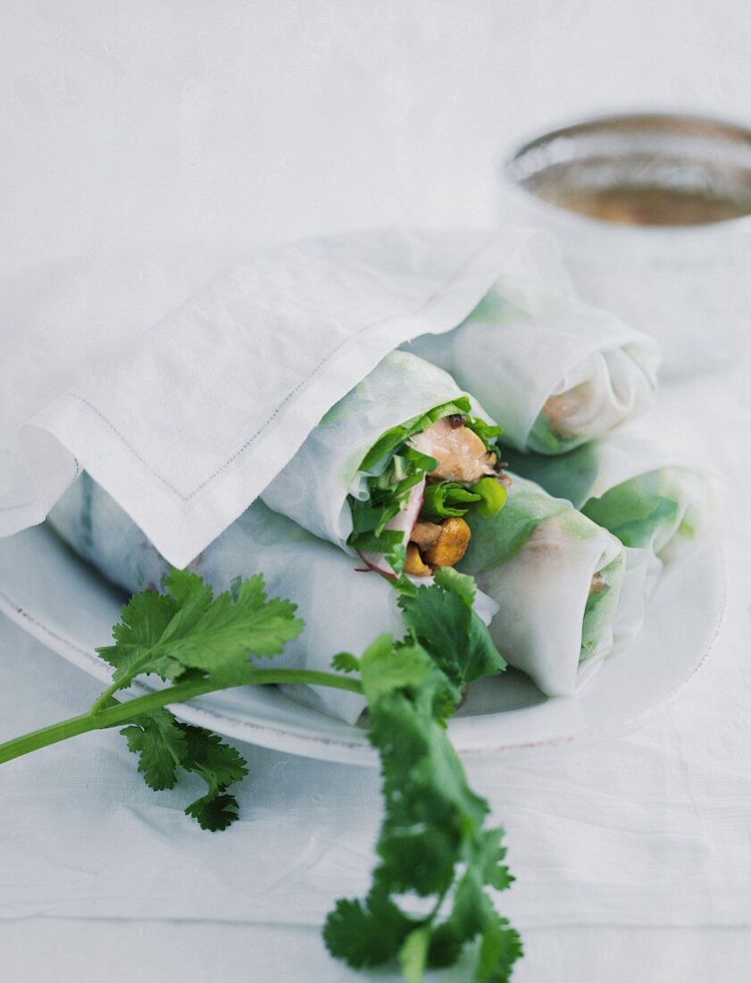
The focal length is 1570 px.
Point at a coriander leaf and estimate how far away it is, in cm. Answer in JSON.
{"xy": [198, 631], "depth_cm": 34.0}
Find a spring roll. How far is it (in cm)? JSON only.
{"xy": [251, 554], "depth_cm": 38.3}
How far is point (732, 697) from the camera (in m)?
0.40
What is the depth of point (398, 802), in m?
0.30
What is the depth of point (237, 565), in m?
0.38
